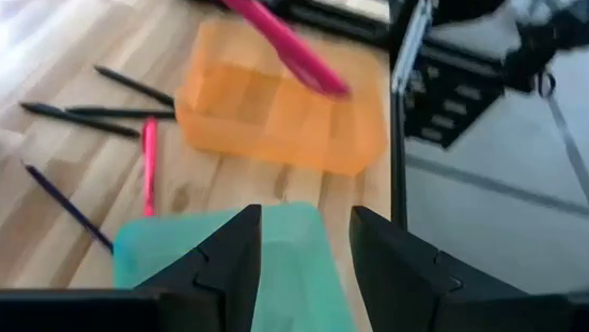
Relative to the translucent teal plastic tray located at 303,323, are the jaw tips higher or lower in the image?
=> higher
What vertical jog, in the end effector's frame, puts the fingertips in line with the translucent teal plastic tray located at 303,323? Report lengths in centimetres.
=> down 21.2
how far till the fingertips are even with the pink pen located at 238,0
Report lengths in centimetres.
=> 15.9
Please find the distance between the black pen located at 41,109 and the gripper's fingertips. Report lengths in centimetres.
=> 43.7
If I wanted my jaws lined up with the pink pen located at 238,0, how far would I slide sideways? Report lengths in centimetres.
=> left 3.9
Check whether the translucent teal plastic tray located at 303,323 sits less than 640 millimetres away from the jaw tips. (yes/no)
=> yes
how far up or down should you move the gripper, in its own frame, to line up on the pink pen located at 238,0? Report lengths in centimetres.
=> up 7.8
